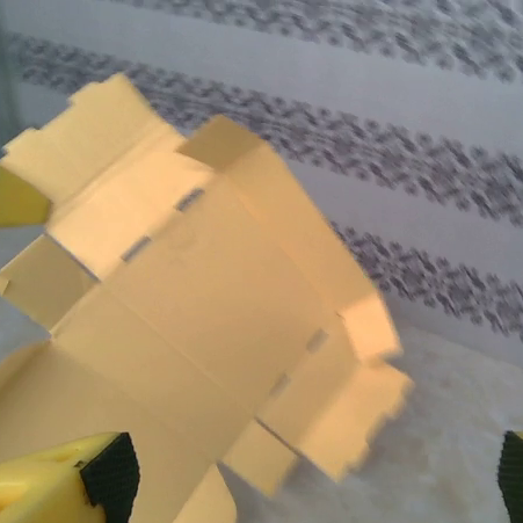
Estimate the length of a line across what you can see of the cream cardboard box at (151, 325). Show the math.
Actual span: about 26.3 cm
Edges: (11, 262), (376, 427)
Apparent span = sqrt((376 - 11)^2 + (427 - 262)^2) = 401 px
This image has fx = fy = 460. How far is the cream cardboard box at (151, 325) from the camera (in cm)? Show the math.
Distance = focal length * actual span / apparent span = 460 * 26.3 / 401 = 30.2 cm
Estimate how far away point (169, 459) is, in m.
0.28
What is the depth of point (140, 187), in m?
0.27
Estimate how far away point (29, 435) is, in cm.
24.1
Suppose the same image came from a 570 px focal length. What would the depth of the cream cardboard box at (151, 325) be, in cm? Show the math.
Distance = focal length * actual span / apparent span = 570 * 26.3 / 401 = 37.4 cm
